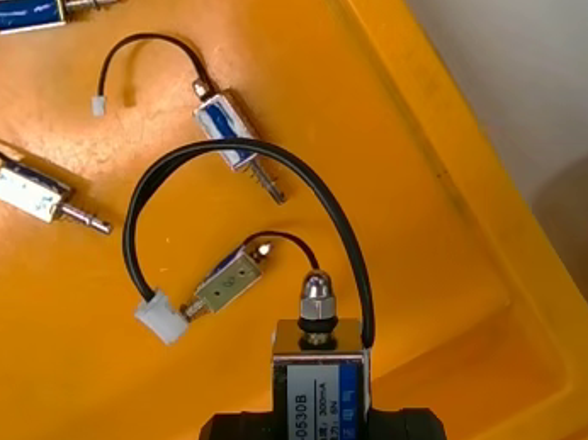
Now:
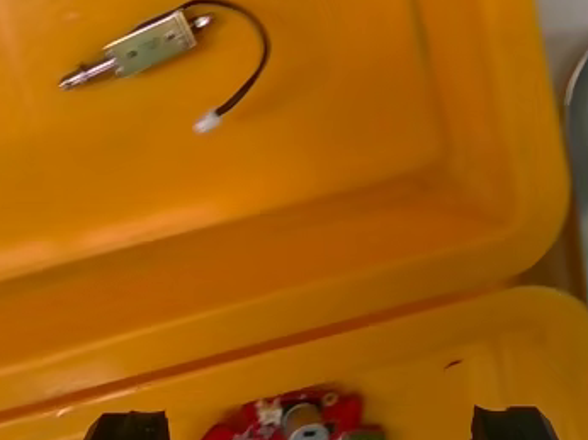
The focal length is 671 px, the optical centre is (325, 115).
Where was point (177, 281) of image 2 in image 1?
out of view
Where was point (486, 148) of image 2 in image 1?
[526, 318]
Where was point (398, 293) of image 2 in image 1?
out of view
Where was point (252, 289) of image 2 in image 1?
out of view
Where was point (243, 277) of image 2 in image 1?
out of view
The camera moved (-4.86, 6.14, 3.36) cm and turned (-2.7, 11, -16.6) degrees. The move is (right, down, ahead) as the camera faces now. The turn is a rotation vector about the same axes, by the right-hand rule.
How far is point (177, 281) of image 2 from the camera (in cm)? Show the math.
Same point in image 1: out of view, so can't triangulate
Estimated depth ≈ 23.3 cm
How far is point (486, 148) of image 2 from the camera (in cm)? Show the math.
Same point in image 1: (526, 318)
Lens distortion: small
With the camera's turn undone = (526, 318) rotated by (2.7, -11, 16.6) degrees = (333, 307)
Shift in y = 307 - 148 = 159 px
Pixels from centre = 307 - 115 = 192 px
Depth = (focal length × move down - pixels from centre × move ahead) / shift = (671 × 6.14 - 192 × 3.36) / 159 = (4119.94 - 645.12) / 159 = 3474.82 / 159 = 21.9 cm
